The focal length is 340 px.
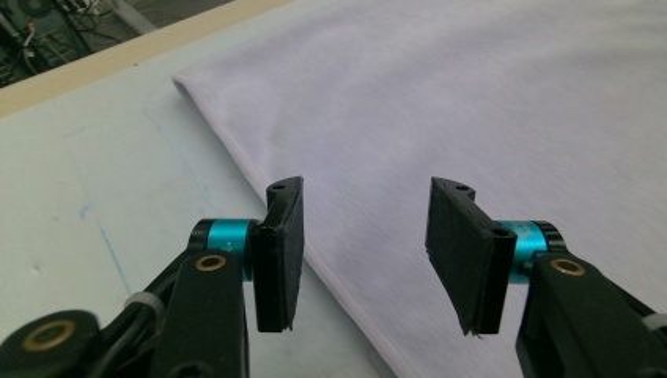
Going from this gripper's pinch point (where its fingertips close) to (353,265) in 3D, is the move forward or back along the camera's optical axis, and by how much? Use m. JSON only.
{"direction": "forward", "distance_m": 0.052}

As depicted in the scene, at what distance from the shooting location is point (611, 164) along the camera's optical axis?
19.2 centimetres

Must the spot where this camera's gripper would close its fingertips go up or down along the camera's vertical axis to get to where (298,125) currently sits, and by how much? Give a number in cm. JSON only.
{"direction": "up", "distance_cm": 4.9}

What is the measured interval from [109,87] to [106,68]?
2.9 cm

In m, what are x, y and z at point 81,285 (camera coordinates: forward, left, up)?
(0.163, 0.122, -0.047)

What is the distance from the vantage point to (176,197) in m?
0.19

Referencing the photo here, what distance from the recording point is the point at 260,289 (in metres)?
0.08

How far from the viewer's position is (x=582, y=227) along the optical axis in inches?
6.73

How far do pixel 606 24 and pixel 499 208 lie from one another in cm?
21.5

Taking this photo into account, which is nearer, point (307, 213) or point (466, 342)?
point (466, 342)

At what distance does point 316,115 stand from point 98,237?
0.14m

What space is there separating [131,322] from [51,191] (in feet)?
0.61

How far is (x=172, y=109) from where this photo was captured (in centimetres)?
23.2

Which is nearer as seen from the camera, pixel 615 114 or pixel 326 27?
pixel 615 114

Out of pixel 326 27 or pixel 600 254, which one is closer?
pixel 600 254

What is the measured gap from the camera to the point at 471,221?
0.08m

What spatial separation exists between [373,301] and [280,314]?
86mm

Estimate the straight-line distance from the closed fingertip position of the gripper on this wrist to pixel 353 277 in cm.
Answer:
5.9

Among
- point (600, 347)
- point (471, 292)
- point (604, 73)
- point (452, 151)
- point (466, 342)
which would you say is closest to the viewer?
point (600, 347)

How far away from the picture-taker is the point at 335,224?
0.18 m

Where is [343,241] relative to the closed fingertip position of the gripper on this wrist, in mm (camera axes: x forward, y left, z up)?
(59, 5, -19)

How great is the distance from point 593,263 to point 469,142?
88 mm

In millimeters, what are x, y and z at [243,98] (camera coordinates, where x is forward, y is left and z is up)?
(236, 63, 63)

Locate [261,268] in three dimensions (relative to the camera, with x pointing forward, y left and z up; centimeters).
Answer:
(7.7, 1.6, -1.8)

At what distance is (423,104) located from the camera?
8.89 inches

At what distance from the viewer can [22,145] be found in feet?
0.71

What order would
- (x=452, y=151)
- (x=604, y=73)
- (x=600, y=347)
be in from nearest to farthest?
(x=600, y=347), (x=452, y=151), (x=604, y=73)
